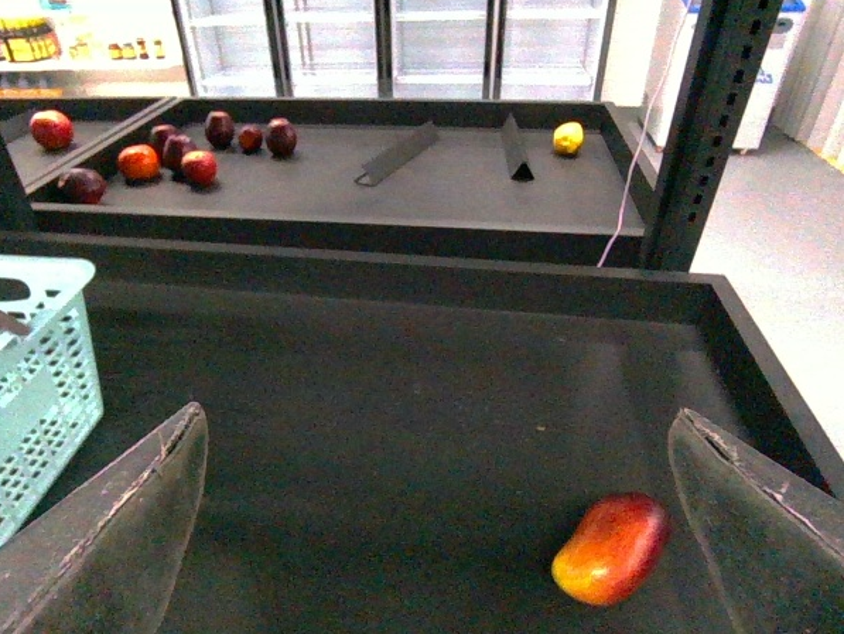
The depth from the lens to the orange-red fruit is eighteen inches.
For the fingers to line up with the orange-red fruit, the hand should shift seven inches right.
